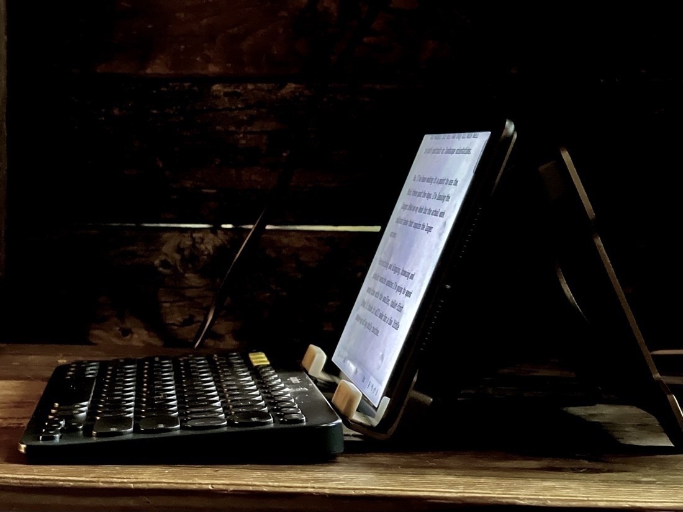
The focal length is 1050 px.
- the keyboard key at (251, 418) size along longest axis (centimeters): 1.7
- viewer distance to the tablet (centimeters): 45.6
